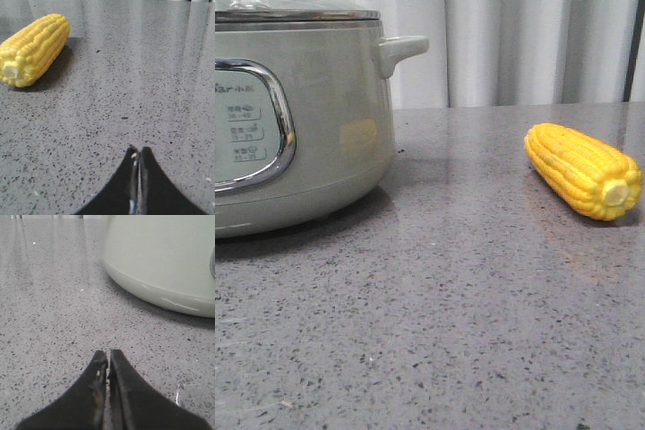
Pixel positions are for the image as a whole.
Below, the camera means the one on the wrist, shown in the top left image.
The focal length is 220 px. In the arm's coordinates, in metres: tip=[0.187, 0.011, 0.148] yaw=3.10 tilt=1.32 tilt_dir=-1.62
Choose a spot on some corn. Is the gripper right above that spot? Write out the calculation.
Corn: pixel (33, 49)
Spot straight below the gripper: (140, 205)
Gap right in the image ~ -0.105 m
Gap up in the image ~ 0.140 m
Image right, in the arm's axes = (cos(yaw), sin(yaw)) = (cos(3.10), sin(3.10)) = (-0.999, 0.042)
Image up, in the arm's axes = (-sin(yaw), cos(yaw)) = (-0.042, -0.999)
Move = gap right * image right + gap up * image up = -0.105 * (-0.999, 0.042) + 0.140 * (-0.042, -0.999) = (0.099, -0.144) m
New position = tip + move = (0.187, 0.011) + (0.099, -0.144) = (0.286, -0.133) m
Length of the move = sqrt(0.099**2 + (-0.144)**2) = 0.175 m
Lined up (within 0.02 m)? 0.175 >= 0.02, so no
